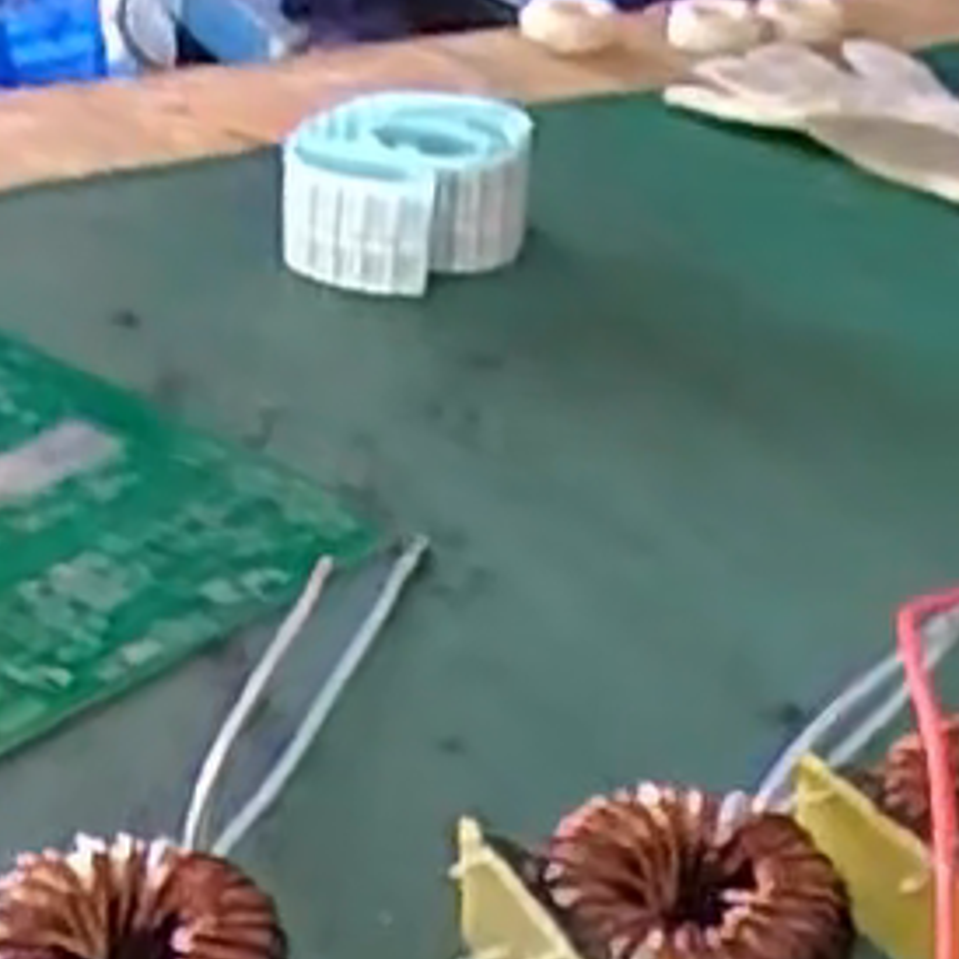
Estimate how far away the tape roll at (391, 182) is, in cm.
91.9
